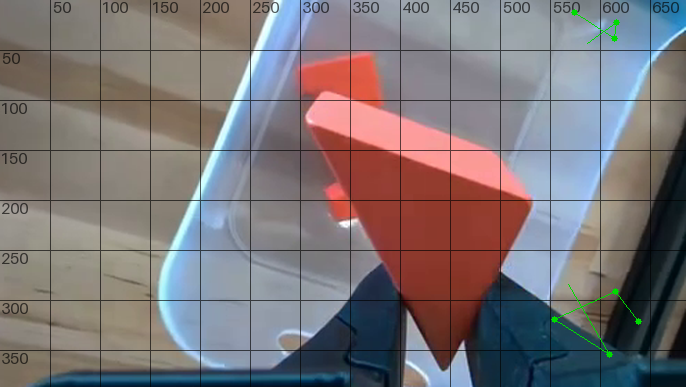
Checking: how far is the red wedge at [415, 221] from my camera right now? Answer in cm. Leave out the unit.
7.9

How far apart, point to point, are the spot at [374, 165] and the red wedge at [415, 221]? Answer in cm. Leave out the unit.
1.2

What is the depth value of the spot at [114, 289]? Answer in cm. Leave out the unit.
20.1

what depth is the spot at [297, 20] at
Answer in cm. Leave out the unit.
19.8

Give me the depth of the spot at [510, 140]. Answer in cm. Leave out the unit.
22.4

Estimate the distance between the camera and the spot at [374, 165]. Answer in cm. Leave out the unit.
7.6

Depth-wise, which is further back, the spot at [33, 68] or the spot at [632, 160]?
spot at [632, 160]

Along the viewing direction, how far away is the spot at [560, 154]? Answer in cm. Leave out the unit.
23.0

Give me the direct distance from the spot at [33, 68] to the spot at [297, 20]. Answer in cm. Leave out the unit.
10.2

